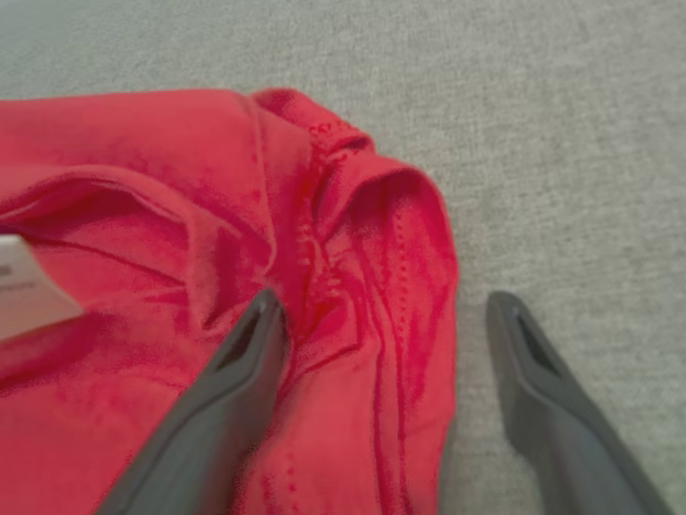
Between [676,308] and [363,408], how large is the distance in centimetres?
5.8

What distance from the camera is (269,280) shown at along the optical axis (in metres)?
0.105

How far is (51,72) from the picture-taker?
0.218m

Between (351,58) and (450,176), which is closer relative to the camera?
(450,176)

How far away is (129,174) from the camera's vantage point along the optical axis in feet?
0.403

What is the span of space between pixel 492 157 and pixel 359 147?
0.032 m

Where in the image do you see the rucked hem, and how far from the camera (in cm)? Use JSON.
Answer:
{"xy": [386, 301], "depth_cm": 10.3}

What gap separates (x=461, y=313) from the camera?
0.099 metres

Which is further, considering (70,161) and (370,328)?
(70,161)

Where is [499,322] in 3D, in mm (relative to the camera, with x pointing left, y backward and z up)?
(-29, -89, -12)

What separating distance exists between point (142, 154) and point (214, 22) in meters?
0.093

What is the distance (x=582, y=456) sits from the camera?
0.065 metres

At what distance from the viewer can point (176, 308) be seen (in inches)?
4.65

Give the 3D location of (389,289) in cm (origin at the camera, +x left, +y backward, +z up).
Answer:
(-1.0, -10.4, -0.7)

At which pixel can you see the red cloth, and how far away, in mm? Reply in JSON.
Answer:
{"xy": [46, 345], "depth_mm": 119}

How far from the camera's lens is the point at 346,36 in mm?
160

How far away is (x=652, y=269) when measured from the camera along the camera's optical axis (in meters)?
0.088

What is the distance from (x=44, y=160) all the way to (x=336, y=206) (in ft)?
0.303

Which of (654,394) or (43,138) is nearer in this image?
(654,394)
